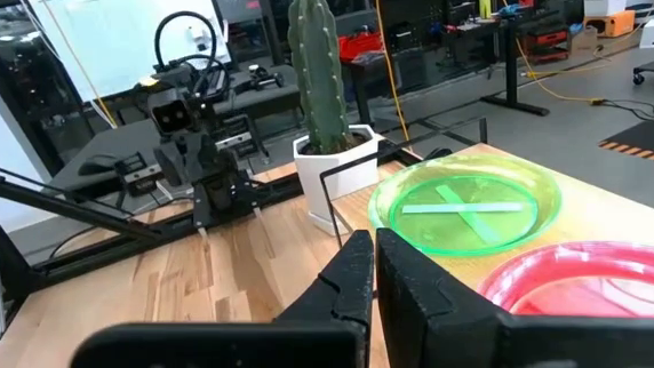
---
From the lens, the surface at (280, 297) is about 49.7 cm away.
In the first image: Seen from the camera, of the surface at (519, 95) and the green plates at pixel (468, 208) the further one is the surface at (519, 95).
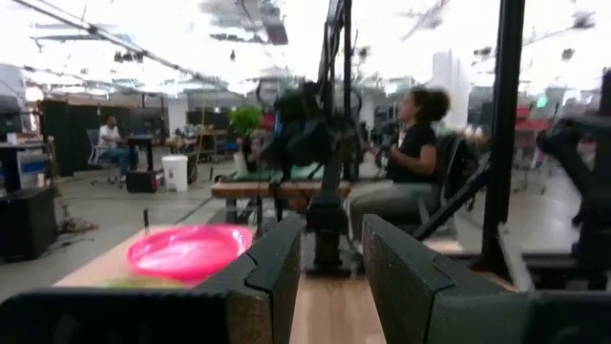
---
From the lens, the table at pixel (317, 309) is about 55.5 cm away.
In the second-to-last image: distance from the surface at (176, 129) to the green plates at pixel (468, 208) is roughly 39.1 cm
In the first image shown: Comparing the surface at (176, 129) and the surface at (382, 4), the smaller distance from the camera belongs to the surface at (176, 129).
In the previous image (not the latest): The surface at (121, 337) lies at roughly 3.6 cm from the camera.
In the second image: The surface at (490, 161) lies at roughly 64.6 cm from the camera.
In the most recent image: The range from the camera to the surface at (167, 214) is 383.3 cm.
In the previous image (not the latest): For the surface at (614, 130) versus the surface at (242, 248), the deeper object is the surface at (614, 130).
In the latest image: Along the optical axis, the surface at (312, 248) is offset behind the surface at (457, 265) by 67.0 cm.
